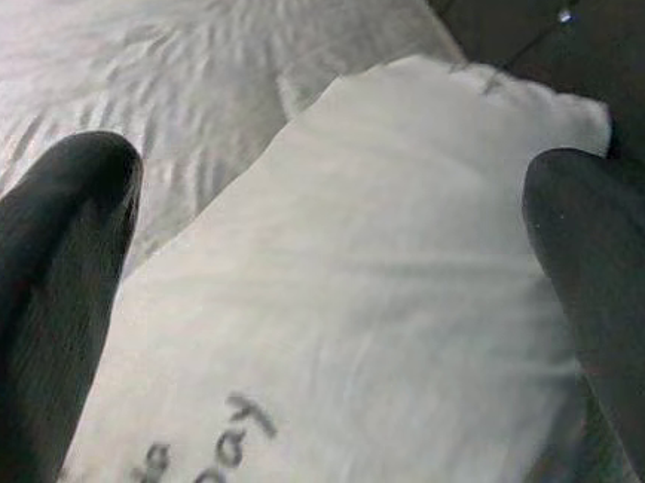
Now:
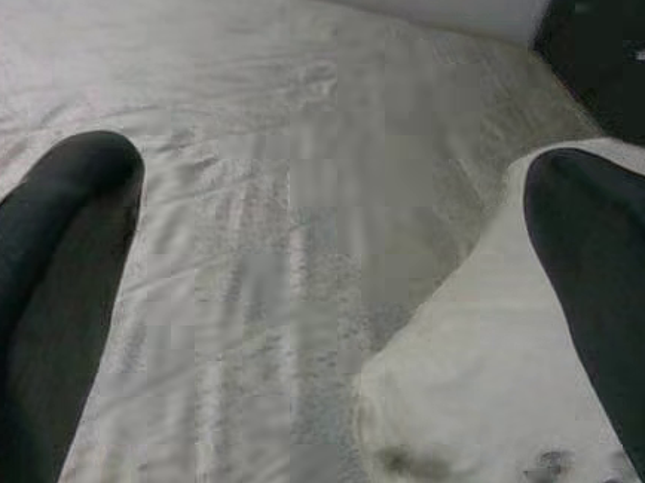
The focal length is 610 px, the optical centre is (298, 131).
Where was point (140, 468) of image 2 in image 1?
out of view
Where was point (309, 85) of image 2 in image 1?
[127, 47]
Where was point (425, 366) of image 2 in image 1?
hidden
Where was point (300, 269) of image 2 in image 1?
hidden
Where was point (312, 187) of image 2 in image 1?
hidden
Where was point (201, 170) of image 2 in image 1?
out of view
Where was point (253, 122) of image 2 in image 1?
[44, 99]
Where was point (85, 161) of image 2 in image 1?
on the gripper
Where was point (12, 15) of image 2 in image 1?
out of view
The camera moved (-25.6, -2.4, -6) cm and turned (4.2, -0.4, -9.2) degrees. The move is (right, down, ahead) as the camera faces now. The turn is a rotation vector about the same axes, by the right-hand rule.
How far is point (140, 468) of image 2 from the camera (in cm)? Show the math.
Same point in image 1: out of view, so can't triangulate
Estimated depth ≈ 41.3 cm
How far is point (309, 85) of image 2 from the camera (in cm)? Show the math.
Same point in image 1: (127, 47)
Lens distortion: small
Without the rotation = (127, 47) rotated by (-4.2, 0.4, 9.2) degrees = (145, 67)
Disparity in x = 145 − 309 = -164 px
Pixels from centre = 145 − 298 = -153 px
Depth = (focal length × move right − pixels from centre × move ahead) / disparity = (610 × (-25.6) − (-153) × (-6)) / (-164) = (-15616 − 918) / (-164) = -16534 / (-164) = 100.8 cm
